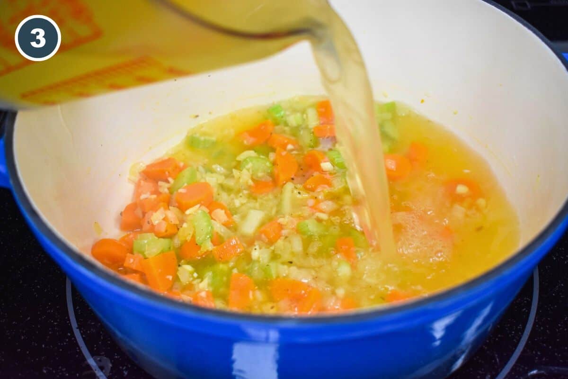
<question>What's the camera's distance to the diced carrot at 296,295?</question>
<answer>~0.398 meters</answer>
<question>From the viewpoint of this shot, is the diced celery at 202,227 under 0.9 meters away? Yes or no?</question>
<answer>yes</answer>
